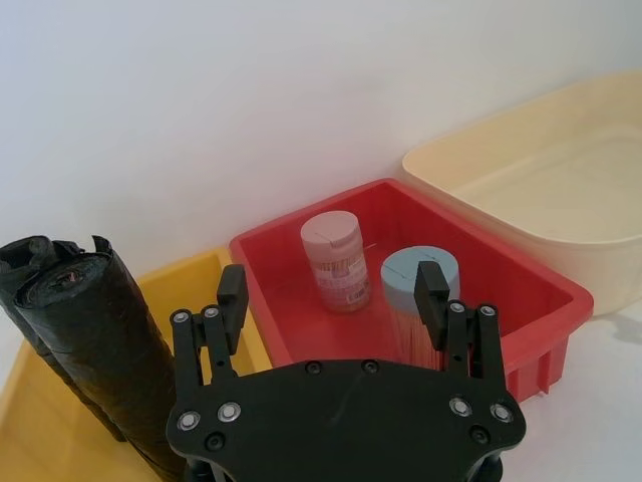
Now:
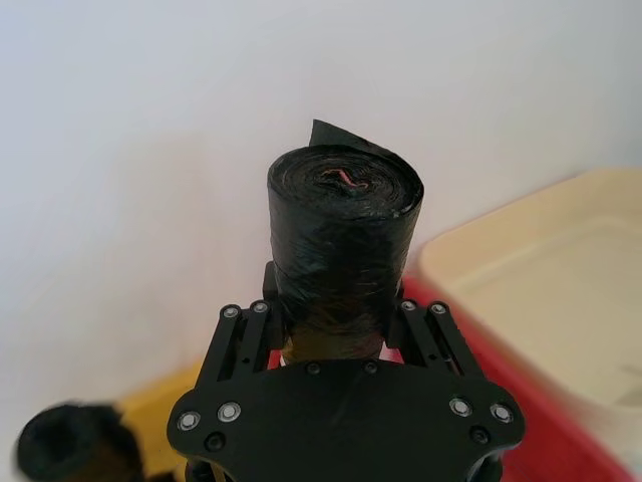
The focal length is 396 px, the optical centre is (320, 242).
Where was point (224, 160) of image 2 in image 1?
[183, 46]
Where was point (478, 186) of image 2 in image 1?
[461, 96]
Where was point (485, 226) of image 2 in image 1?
[472, 139]
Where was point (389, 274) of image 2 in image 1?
on the gripper
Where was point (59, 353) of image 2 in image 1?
[44, 226]
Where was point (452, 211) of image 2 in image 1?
[435, 122]
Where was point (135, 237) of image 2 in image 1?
[105, 116]
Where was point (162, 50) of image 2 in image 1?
out of view
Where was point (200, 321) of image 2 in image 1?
[175, 210]
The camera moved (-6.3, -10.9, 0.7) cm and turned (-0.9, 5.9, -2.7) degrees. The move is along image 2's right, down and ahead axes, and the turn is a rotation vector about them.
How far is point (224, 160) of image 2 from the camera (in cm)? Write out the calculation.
Match in image 1: (183, 46)
Lens distortion: small
Corrected for the turn = (183, 46) rotated by (0.9, -5.9, 2.7) degrees = (144, 22)
Parallax in y = 22 − 160 = -138 px
Pixels from centre = 22 − 242 = -220 px
Depth = (focal length × move down − pixels from centre × move ahead) ÷ parallax = (396 × (-10.9) − (-220) × 0.7) ÷ (-138) = (-4316.4 − (-154)) ÷ (-138) = -4162.4 ÷ (-138) = 30.2 cm
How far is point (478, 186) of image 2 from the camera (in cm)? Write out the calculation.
Match in image 1: (461, 96)
Lens distortion: small
Corrected for the turn = (461, 96) rotated by (0.9, -5.9, 2.7) degrees = (424, 99)
Parallax in y = 99 − 186 = -87 px
Pixels from centre = 99 − 242 = -143 px
Depth = (focal length × move down − pixels from centre × move ahead) ÷ parallax = (396 × (-10.9) − (-143) × 0.7) ÷ (-87) = (-4316.4 − (-100.1)) ÷ (-87) = -4216.3 ÷ (-87) = 48.5 cm
